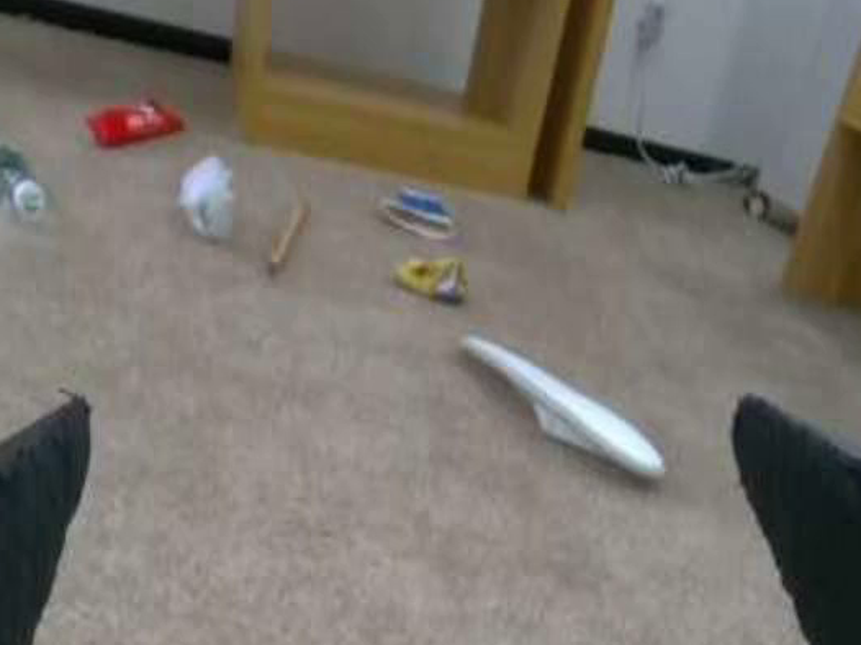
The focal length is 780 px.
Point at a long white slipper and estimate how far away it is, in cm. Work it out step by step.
Location: (563, 410)
Opposite edges: (465, 355), (664, 472)
Span in pixels = √((664 - 465)² + (472 - 355)²) = 231 px
Actual span ≈ 25.8 cm
Depth = focal length × actual span / span in pixels = 780 × 25.8 / 231 = 87.1 cm
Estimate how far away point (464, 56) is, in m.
2.122
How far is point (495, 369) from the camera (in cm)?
88.2
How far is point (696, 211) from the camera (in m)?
1.974
